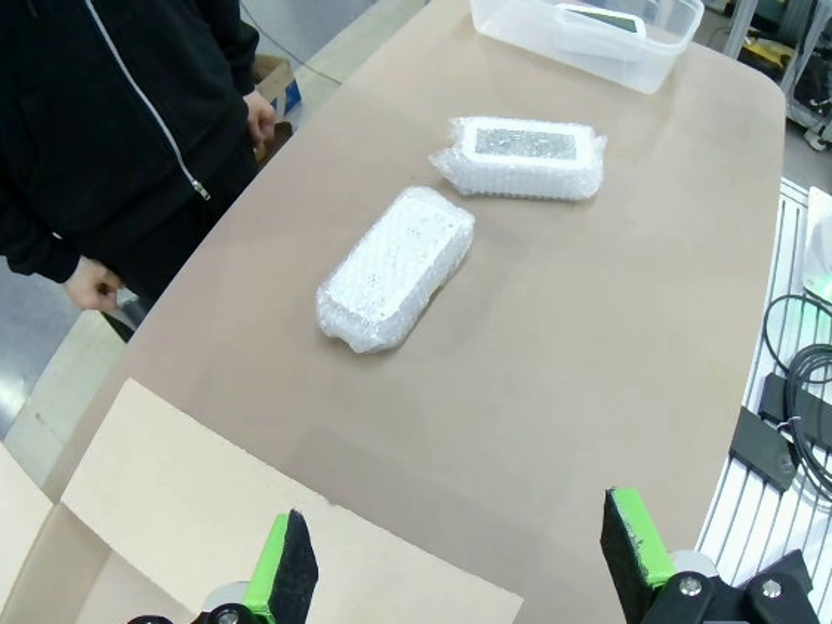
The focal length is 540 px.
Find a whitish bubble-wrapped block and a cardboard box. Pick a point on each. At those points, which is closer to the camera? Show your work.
Whitish bubble-wrapped block: at (370, 303), depth ~ 46.8 cm
Cardboard box: at (163, 515), depth ~ 34.4 cm
Compare the depths: 34.4 < 46.8
Answer: cardboard box
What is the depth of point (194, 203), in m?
0.663
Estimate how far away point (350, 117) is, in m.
0.636
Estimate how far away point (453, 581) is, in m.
0.321
